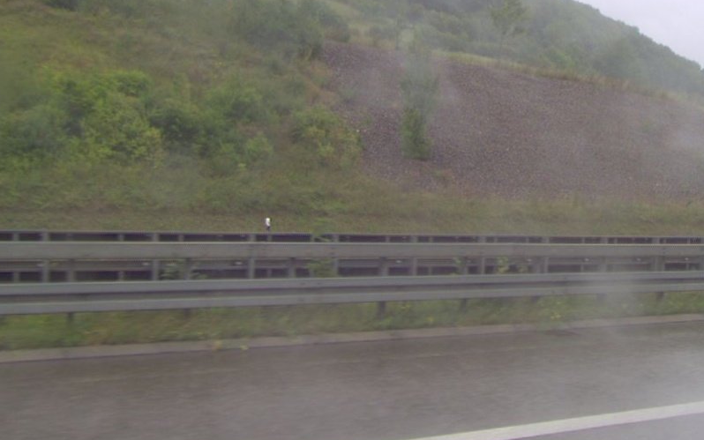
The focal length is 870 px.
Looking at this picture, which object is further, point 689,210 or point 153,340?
point 689,210

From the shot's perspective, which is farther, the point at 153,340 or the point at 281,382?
the point at 281,382

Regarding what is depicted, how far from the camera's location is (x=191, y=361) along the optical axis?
1012 cm

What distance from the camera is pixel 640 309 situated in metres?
13.4

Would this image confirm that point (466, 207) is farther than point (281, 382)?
Yes

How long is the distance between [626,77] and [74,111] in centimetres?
5207

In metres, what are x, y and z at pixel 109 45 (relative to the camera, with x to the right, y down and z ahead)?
(-12.65, -8.83, 46.43)

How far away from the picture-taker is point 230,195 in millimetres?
34757

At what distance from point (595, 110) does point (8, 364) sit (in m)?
57.9

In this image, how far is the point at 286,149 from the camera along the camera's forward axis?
126 feet

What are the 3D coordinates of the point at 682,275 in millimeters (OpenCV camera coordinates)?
(5409, 879, 13923)

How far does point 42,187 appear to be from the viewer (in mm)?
31568

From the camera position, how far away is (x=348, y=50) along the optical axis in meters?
58.1

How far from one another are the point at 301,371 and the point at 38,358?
3.05m

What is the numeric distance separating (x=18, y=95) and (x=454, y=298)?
2870 cm

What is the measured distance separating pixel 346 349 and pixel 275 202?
80.6 ft

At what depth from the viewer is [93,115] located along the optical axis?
35.1 m

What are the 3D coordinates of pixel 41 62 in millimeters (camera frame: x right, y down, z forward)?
(-13641, -6718, 39290)

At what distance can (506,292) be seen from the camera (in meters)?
12.7

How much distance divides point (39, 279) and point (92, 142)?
26773mm

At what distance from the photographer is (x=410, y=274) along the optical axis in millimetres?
11441

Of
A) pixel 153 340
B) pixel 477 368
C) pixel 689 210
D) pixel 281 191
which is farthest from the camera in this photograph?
pixel 689 210

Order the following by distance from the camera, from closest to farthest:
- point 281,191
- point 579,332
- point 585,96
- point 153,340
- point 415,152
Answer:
point 153,340, point 579,332, point 281,191, point 415,152, point 585,96
